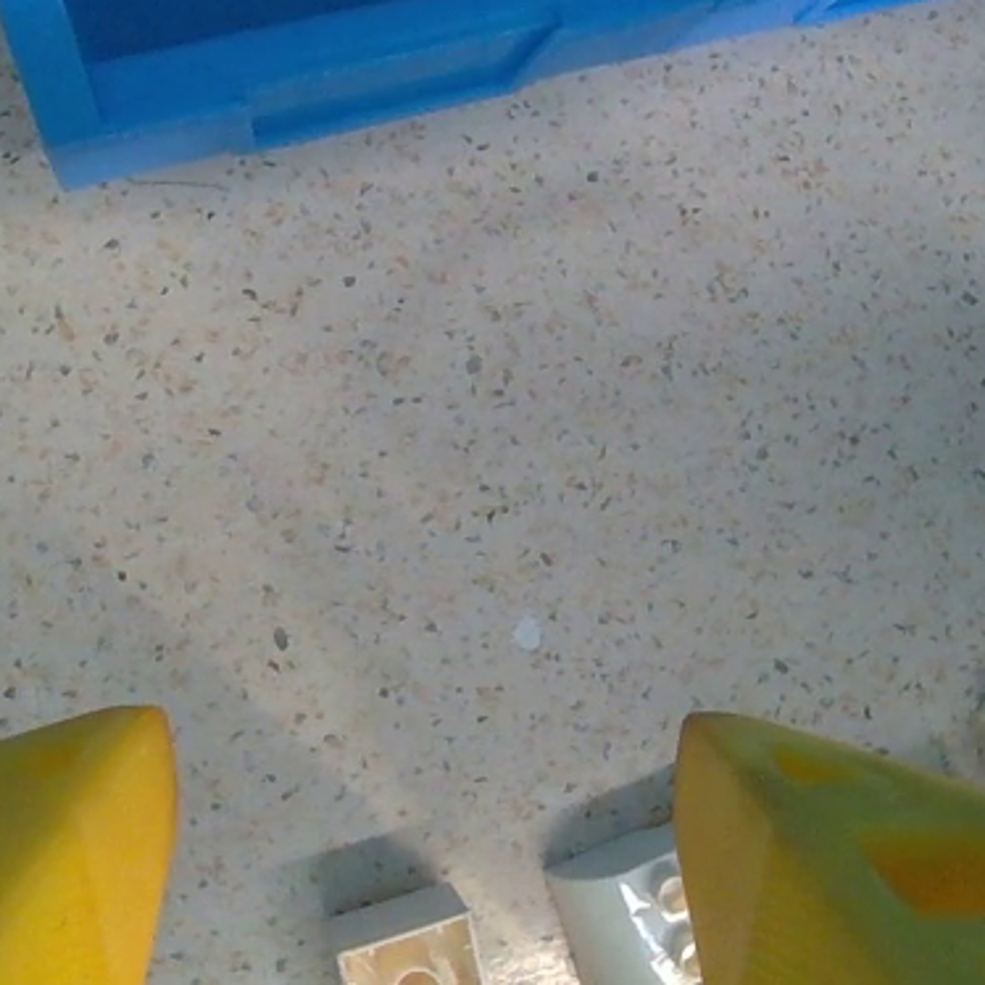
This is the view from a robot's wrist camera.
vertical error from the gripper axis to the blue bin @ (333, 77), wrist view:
up: 33 millimetres
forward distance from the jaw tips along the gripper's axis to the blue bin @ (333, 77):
155 millimetres
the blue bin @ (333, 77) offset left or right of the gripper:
left: 20 millimetres
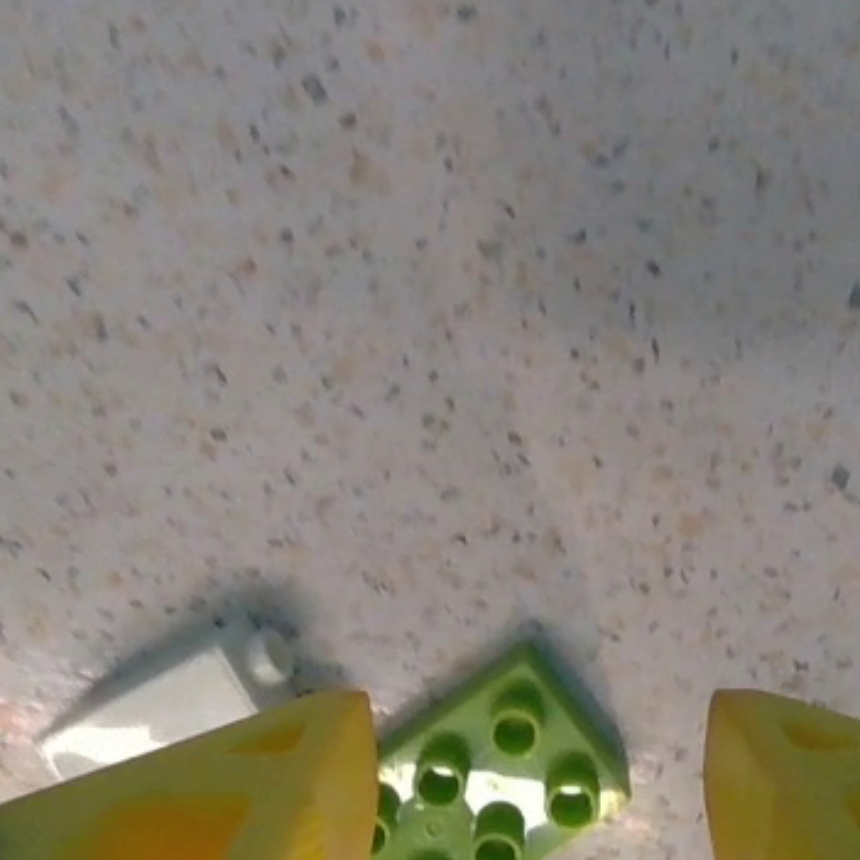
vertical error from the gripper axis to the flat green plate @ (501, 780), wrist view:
down: 62 millimetres
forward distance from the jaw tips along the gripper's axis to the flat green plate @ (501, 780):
50 millimetres
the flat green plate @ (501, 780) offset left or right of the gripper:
left: 6 millimetres
